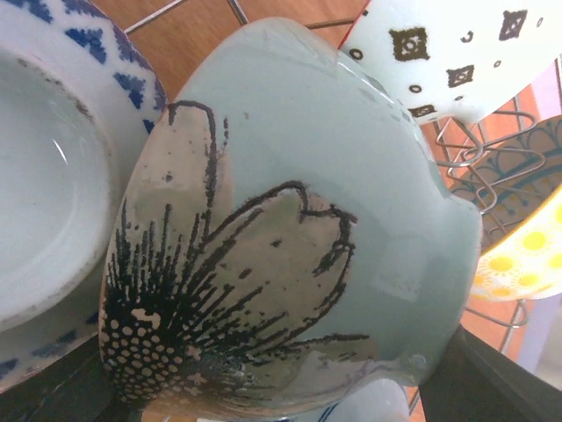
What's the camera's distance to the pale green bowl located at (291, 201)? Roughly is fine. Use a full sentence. From the viewpoint of this photo, the pale green bowl located at (291, 201) is 6 cm away.
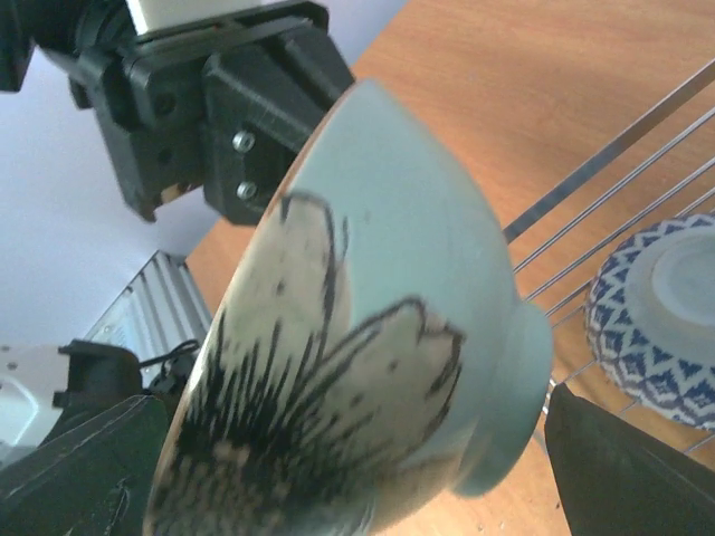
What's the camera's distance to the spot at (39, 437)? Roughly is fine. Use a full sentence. From the viewpoint of this photo, the spot at (39, 437) is 33 cm away.
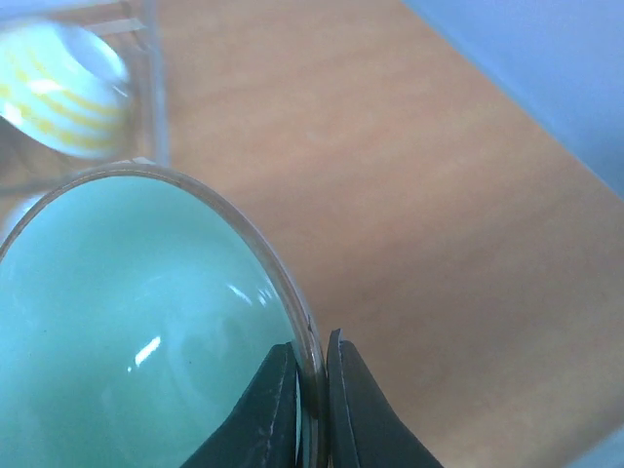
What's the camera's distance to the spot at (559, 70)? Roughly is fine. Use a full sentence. From the viewpoint of this photo, the spot at (559, 70) is 40 cm away.
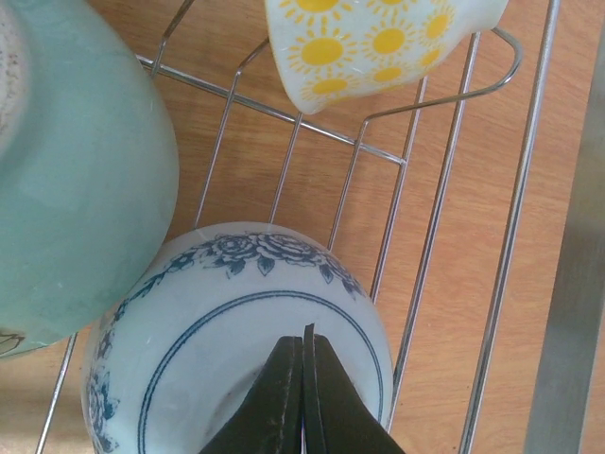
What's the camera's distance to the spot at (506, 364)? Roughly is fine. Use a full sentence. From the viewpoint of this photo, the spot at (506, 364) is 24 cm away.
